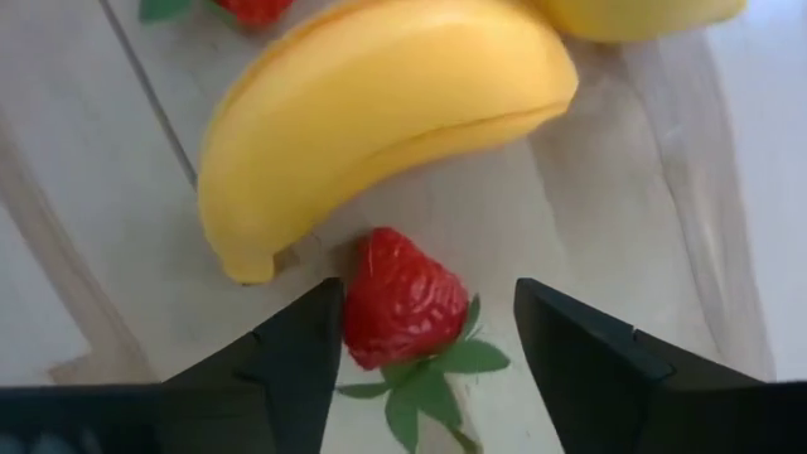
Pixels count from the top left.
[request] Suppose a haze effect is added that grows stronger toward the bottom of the picture; which of the yellow banana or the red strawberry located at (x=404, y=307) looks hazier? Answer in JSON.
[reply] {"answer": "the red strawberry"}
[request] If you spun the picture half a turn, which of the red strawberry located at (x=404, y=307) or the yellow banana would sit lower in the frame? Answer in JSON.
[reply] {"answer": "the yellow banana"}
